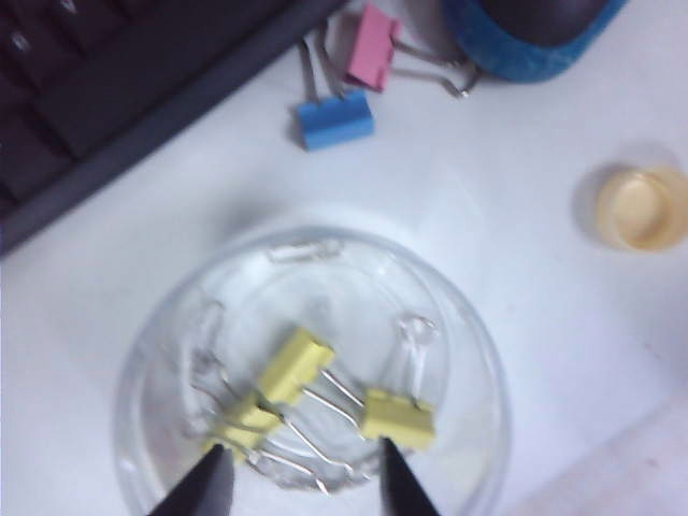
Please tell me how far I should go up or down in the gripper frame to center on the black keyboard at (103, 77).
Up 5.4 centimetres
Moving forward 5 centimetres along where it's aimed, does the hand stay short of the black keyboard?
Yes
Lateral shift needed to align the end effector with the black keyboard?
Left 7.2 centimetres
